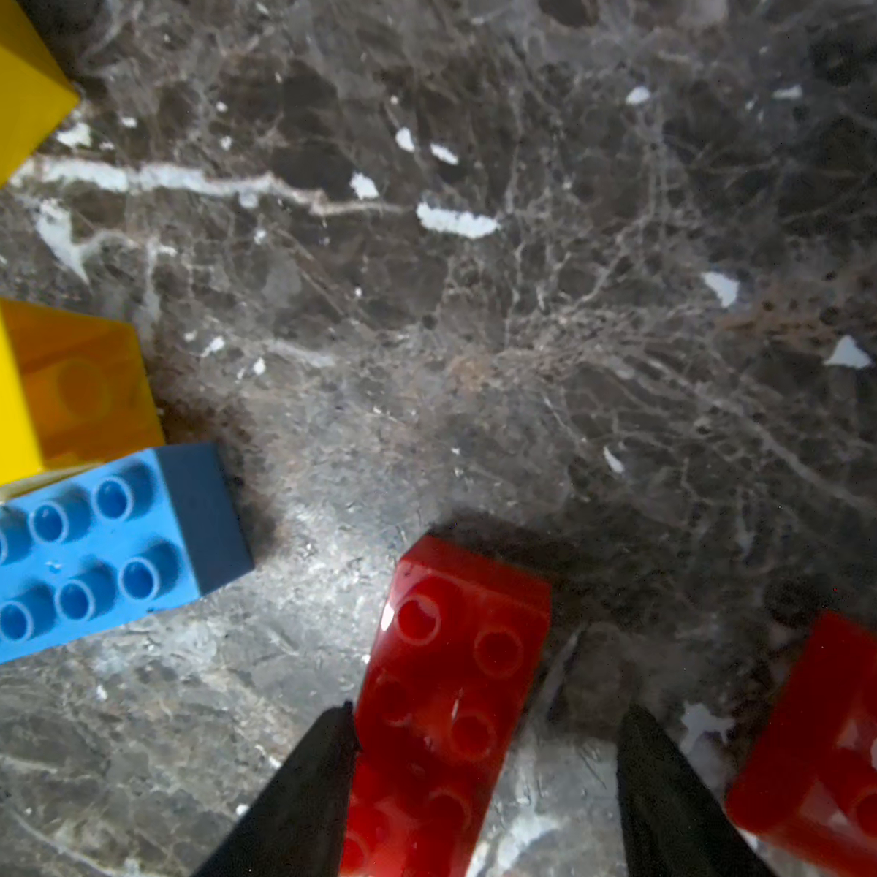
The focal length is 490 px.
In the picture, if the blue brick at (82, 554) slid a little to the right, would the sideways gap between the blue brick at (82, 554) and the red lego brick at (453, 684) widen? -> no
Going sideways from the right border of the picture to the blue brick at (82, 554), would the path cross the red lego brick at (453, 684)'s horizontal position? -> yes
